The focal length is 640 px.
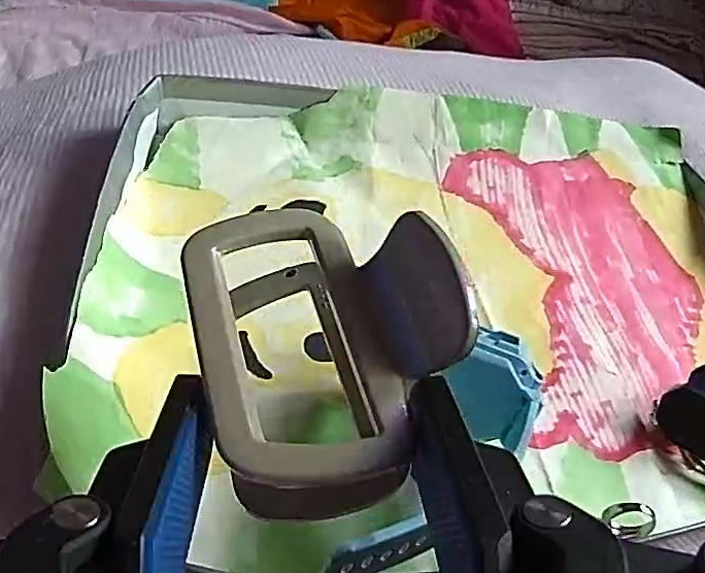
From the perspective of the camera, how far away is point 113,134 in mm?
309

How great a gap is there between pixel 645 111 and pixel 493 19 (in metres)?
0.653

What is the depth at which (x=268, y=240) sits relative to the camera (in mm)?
137

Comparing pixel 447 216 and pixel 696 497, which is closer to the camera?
pixel 696 497

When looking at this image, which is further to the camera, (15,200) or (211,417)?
(15,200)

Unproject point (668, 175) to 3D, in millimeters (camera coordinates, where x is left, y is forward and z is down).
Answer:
(-208, 376, -68)

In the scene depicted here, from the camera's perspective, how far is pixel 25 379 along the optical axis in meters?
0.192

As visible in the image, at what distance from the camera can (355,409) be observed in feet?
0.395

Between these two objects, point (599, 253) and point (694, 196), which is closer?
point (599, 253)

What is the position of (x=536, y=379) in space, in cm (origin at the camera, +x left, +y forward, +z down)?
(-6.3, 20.8, 3.2)

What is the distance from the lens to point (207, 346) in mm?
120

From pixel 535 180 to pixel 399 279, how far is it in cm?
24.9

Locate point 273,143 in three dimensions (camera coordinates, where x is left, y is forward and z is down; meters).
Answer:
(0.041, 0.321, -0.074)

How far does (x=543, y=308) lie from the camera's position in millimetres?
292

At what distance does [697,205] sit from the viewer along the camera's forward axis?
371mm

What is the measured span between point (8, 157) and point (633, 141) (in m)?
0.374

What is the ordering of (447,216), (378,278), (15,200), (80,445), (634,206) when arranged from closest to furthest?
(378,278) < (80,445) < (15,200) < (447,216) < (634,206)

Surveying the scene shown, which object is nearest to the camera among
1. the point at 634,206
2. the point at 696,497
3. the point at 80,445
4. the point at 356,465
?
the point at 356,465

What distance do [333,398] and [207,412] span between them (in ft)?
0.390

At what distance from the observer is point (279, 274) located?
0.138m

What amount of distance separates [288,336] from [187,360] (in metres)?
0.042

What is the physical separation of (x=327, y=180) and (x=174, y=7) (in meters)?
0.726

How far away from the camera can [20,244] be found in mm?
238
